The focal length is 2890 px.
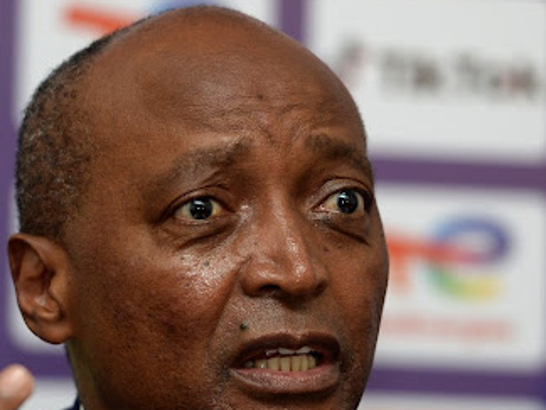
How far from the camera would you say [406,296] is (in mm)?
5717

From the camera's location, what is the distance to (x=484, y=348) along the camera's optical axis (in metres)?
5.69

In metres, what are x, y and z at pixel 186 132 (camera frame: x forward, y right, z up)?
(3.05, -0.09, 0.08)

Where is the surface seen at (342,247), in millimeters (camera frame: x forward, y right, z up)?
(3058, 74, -45)

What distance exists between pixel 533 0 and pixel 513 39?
10cm

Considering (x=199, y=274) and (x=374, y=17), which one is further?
(x=374, y=17)

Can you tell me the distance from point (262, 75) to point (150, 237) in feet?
0.70

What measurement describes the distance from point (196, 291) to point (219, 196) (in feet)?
0.36

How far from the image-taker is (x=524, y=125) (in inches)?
228

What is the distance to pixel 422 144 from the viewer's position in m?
5.74

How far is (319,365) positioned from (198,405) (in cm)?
13

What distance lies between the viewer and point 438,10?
18.9ft

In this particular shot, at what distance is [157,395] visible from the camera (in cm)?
305

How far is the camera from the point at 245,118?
120 inches

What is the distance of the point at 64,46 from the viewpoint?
5621mm

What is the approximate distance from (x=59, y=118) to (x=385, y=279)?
0.45m

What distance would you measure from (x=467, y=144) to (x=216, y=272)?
2.82 metres

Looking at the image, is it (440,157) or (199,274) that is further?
(440,157)

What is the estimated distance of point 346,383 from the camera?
9.71ft

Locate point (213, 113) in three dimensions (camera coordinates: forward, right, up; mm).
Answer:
(3052, -63, 96)
